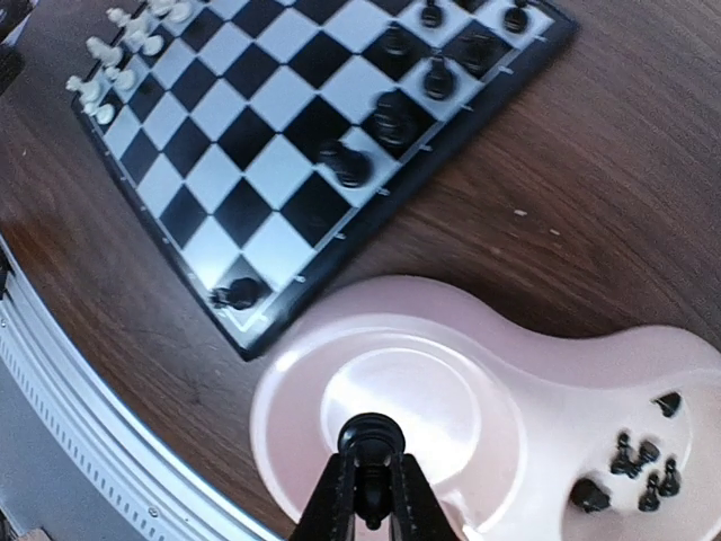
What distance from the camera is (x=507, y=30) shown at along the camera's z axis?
0.574ft

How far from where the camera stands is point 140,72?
0.23m

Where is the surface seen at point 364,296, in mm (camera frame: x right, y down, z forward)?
(-1, 14, 181)

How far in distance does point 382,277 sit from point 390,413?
2.96 inches

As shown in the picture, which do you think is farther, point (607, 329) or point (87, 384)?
point (87, 384)

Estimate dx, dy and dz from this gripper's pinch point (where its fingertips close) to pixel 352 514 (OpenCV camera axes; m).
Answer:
(-0.005, -0.004, -0.025)

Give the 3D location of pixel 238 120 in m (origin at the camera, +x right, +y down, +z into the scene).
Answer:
(-0.076, -0.088, 0.208)

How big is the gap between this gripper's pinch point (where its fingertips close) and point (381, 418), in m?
0.02

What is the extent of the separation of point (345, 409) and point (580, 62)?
24.8 cm

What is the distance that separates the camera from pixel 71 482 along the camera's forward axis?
28.0cm

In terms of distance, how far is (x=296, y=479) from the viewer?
182 mm

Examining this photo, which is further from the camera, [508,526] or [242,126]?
[242,126]

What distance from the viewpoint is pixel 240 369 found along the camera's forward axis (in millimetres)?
230

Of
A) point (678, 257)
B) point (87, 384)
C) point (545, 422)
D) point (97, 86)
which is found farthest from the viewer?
point (87, 384)

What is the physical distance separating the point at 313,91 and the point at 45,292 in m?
0.31

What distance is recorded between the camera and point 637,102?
0.17 metres

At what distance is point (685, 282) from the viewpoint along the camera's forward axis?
17.2 centimetres

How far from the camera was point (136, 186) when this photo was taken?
0.23m

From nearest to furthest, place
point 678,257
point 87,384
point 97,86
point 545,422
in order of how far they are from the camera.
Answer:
point 545,422 → point 678,257 → point 97,86 → point 87,384

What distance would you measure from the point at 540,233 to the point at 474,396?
0.305 feet

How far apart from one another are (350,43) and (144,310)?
227mm

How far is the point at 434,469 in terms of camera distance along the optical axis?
0.20 meters

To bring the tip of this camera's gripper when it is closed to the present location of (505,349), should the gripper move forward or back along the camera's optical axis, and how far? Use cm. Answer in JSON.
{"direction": "forward", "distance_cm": 6.4}

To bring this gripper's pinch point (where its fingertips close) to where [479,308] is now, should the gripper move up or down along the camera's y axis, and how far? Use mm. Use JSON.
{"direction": "up", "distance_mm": 35}

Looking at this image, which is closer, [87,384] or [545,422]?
[545,422]

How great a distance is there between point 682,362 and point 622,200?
0.311ft

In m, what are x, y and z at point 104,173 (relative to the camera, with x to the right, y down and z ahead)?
(-0.213, -0.077, 0.255)
